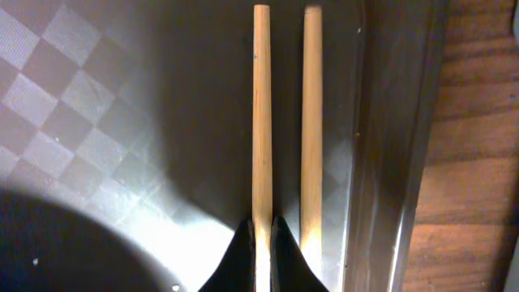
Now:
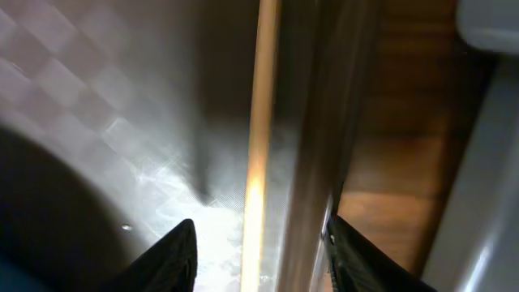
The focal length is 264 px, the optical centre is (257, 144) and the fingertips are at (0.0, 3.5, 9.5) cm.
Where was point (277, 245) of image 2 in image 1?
[336, 284]
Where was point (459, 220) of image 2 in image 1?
out of view
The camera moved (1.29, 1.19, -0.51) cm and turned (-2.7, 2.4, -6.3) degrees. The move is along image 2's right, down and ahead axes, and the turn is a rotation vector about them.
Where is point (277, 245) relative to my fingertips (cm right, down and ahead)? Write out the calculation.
In image 1: (336, 284)
Lens distortion: small
Corrected for the turn = (336, 284) rotated by (2.7, -2.4, 6.3) degrees = (308, 274)
Shift in x = 308 − 277 = 31 px
Pixels from centre = 308 − 257 = 51 px
Depth = (focal length × move right − pixels from centre × move ahead) ÷ shift = (264 × 1.29 − 51 × (-0.51)) ÷ 31 = (340.56 − (-26.01)) ÷ 31 = 366.57 ÷ 31 = 11.8 cm
Right of the camera = (x − centre x) × depth ÷ focal length = (277 − 257) × 11.8 ÷ 264 = 0.9 cm
Down from the camera = (y − centre y) × depth ÷ focal length = (245 − 144) × 11.8 ÷ 264 = 4.5 cm
Offset = (right, down, depth) − fingertips = (0.9, 4.5, 11.8) − (0.0, 3.5, 9.5) = (0.9, 1.0, 2.3) cm
Between the fingers? no
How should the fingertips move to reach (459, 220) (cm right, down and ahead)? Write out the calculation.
In image 1: out of view, so can't triangulate
Estimated depth ≈ 11.0 cm
Right of the camera = (x − centre x) × depth ÷ focal length = (459 − 257) × 11.0 ÷ 264 = 8.4 cm
Down from the camera = (y − centre y) × depth ÷ focal length = (220 − 144) × 11.0 ÷ 264 = 3.2 cm
Offset = (right, down, depth) − fingertips = (8.4, 3.2, 11.0) − (0.0, 3.5, 9.5) = (8.4, -0.3, 1.5) cm
Between the fingers? no
